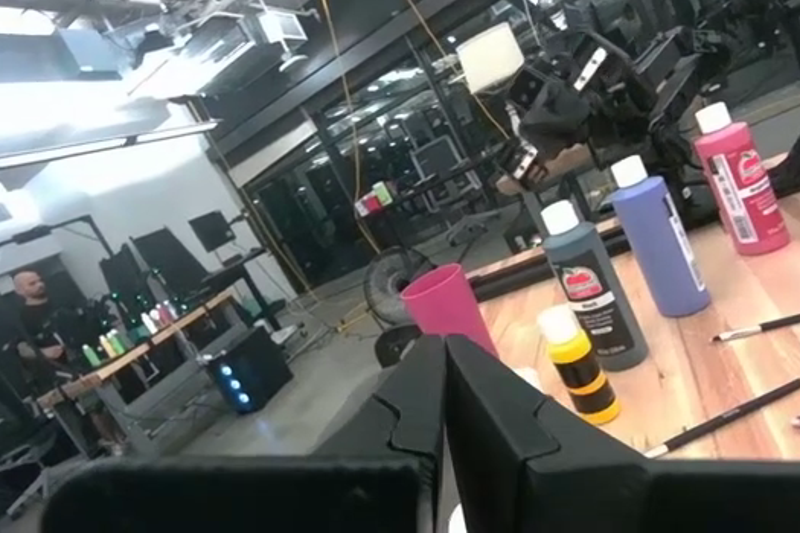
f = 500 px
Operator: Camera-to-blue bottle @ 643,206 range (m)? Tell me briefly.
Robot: Depth: 0.46 m.
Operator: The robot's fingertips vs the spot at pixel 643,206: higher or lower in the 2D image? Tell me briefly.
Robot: In the 2D image, the robot's fingertips appear lower than the spot at pixel 643,206.
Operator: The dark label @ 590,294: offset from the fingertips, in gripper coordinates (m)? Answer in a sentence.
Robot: In the end effector's frame, the offset from the fingertips to the dark label @ 590,294 is 0.15 m to the right, 0.12 m down and 0.31 m forward.
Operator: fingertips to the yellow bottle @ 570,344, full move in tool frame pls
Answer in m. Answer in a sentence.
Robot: In the end effector's own frame, reaching the yellow bottle @ 570,344 takes a move of 0.12 m to the right, 0.14 m down and 0.26 m forward.
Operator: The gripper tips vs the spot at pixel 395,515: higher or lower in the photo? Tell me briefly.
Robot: In the photo, the gripper tips appear higher than the spot at pixel 395,515.
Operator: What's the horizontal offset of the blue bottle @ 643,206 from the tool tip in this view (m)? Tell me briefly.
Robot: For the blue bottle @ 643,206: 0.21 m to the right.
